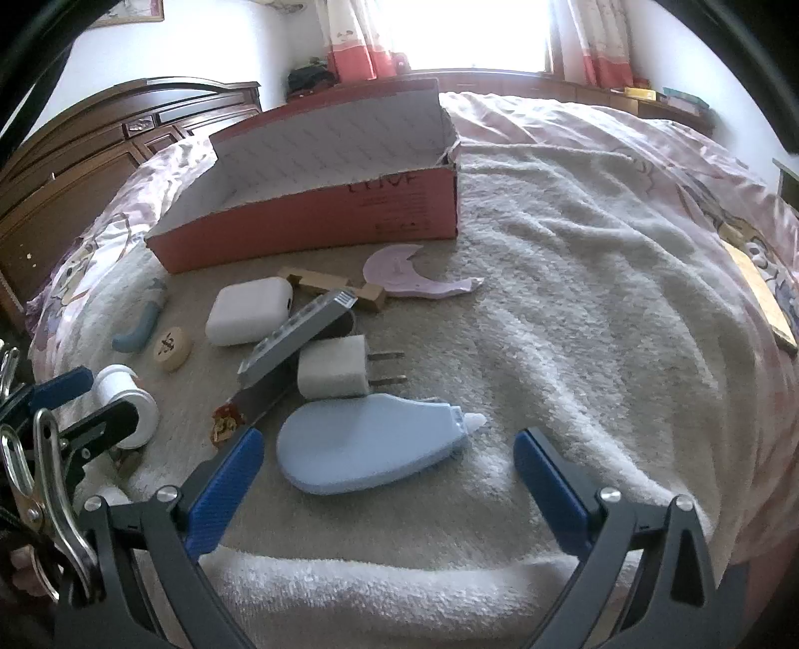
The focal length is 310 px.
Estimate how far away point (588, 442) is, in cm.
9.8
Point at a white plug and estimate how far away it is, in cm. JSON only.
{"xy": [334, 366], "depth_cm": 12.1}
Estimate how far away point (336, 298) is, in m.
0.129
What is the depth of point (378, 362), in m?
0.147
